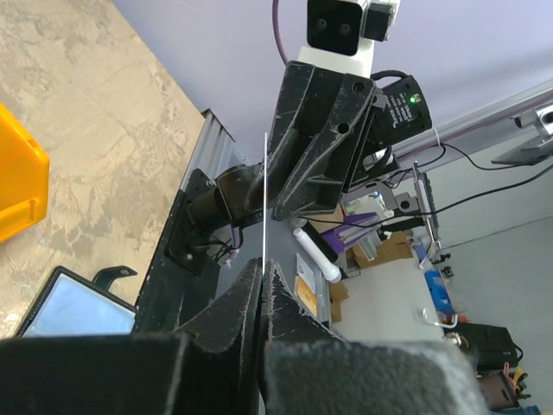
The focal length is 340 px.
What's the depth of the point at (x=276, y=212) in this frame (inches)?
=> Close to 7.6 in.
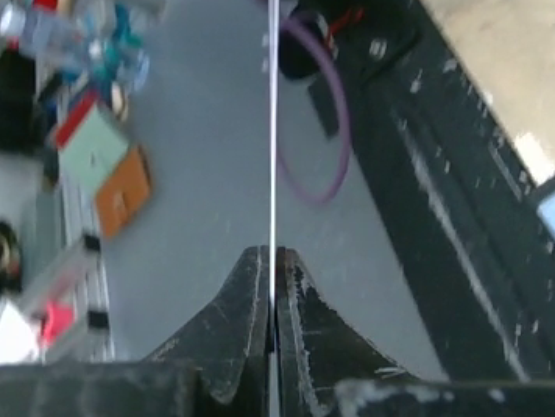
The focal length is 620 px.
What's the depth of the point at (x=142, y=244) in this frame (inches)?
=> Close to 28.3 in.
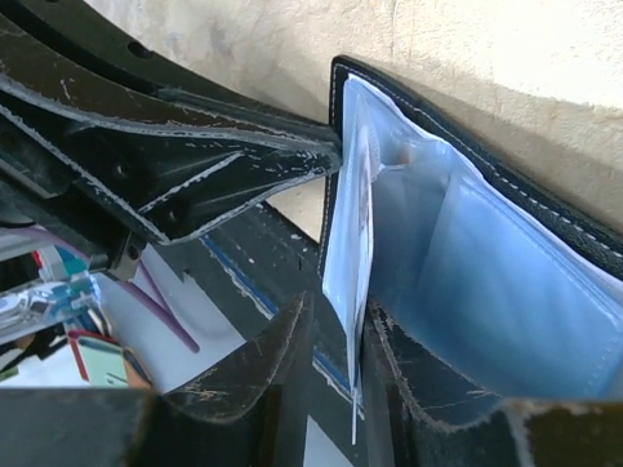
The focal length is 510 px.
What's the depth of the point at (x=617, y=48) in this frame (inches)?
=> Close to 4.4 in.
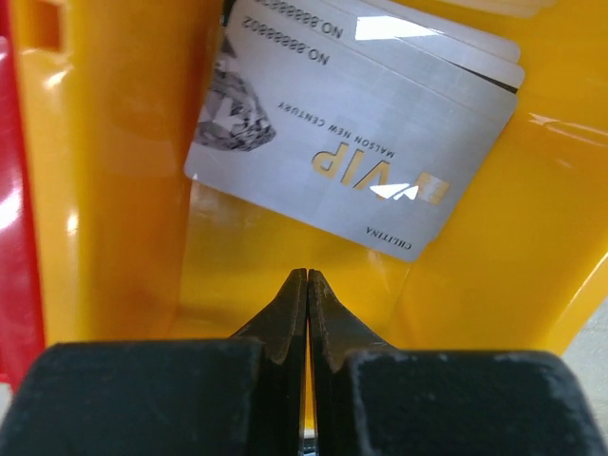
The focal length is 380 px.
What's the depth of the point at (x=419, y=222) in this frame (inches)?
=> Close to 5.0 in.
